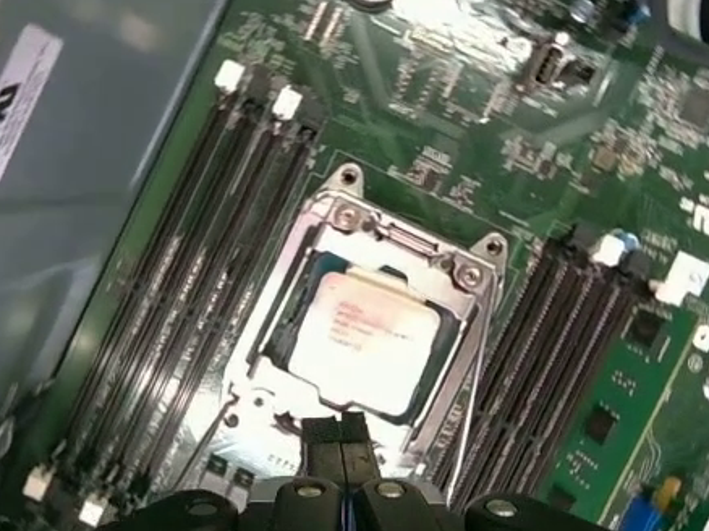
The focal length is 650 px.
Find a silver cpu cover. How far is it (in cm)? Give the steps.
Pixel: (373, 310)
Edges: (257, 296), (457, 392)
Size in pixels = sqrt((457 - 257)^2 + (392 - 296)^2) = 222 px
Physical size ≈ 7.6 cm
Distance from the camera = focal length * physical size / size in pixels = 650 * 7.6 / 222 = 22.3 cm
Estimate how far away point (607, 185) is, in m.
0.223
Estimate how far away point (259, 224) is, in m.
0.220
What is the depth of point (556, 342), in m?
0.219
